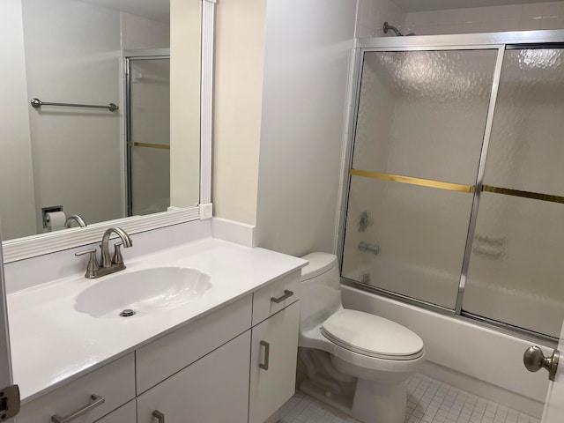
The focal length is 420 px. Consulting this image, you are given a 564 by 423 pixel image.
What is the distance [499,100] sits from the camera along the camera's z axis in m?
2.16

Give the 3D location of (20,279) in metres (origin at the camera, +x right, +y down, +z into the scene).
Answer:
(-0.82, 0.21, 1.30)

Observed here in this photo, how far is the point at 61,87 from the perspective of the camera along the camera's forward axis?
1388 millimetres

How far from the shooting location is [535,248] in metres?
2.38

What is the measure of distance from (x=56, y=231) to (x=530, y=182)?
7.99 feet

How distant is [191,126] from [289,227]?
2.27ft

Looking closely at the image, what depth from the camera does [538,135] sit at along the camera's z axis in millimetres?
2406

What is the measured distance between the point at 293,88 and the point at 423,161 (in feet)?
3.39

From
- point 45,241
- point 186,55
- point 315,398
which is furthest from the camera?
point 315,398

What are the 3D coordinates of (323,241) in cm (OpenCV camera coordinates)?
(25, 18, 250)

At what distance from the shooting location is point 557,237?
2.32 meters

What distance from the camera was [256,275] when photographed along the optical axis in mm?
1561

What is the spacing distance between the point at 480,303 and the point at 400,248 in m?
0.54

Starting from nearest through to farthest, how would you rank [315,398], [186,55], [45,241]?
1. [45,241]
2. [186,55]
3. [315,398]

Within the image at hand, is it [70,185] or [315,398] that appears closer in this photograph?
[70,185]

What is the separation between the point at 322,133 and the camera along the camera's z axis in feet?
7.38

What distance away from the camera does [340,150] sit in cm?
249

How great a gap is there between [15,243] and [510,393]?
2361 mm

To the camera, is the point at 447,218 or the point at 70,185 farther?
the point at 447,218

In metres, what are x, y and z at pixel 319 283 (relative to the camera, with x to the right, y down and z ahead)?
(0.18, 0.35, 2.05)

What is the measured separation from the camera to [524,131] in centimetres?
237

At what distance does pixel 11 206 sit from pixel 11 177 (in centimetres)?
9

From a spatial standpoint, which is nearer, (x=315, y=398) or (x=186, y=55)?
(x=186, y=55)
